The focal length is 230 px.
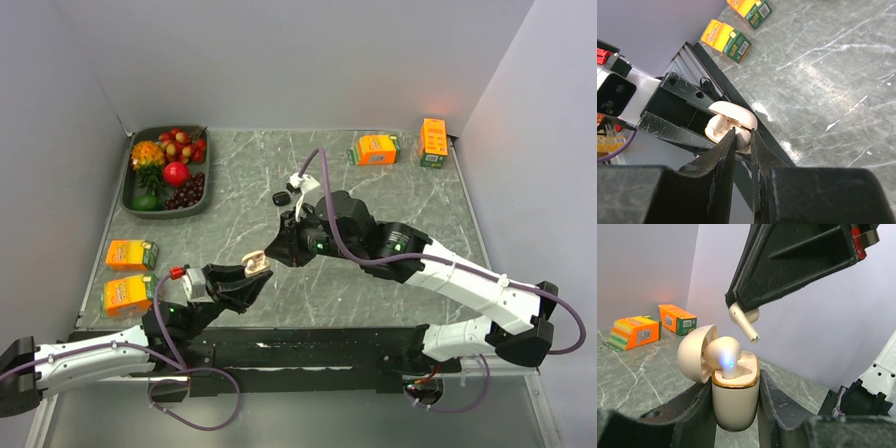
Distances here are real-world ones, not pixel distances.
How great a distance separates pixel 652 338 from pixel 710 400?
692 millimetres

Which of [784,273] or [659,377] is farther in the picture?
[659,377]

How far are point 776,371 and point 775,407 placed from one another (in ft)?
2.25

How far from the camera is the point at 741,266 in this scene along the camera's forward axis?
14.9cm

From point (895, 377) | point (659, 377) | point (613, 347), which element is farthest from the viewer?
point (613, 347)

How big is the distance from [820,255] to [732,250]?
768 millimetres

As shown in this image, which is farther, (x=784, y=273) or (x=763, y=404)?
(x=784, y=273)

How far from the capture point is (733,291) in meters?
0.14

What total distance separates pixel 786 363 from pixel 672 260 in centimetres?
58.1

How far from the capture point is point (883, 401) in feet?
1.33

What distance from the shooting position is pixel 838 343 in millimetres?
737

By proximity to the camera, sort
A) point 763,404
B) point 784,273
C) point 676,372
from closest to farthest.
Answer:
point 763,404 < point 784,273 < point 676,372

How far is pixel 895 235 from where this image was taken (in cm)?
61.4

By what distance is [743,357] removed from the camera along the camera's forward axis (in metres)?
0.12

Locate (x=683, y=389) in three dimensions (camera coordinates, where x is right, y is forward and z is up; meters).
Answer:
(-0.153, 0.551, -0.132)

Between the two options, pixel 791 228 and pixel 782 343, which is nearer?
pixel 791 228

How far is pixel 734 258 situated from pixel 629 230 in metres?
0.35

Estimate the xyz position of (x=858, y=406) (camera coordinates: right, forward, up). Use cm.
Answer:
(21.5, 42.5, -13.5)

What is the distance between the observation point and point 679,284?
94.9 cm

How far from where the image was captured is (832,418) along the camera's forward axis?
0.109 ft

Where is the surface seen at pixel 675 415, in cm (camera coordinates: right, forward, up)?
(-2.3, 7.4, -2.6)

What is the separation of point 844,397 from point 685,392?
0.43m

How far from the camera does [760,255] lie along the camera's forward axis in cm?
13.5
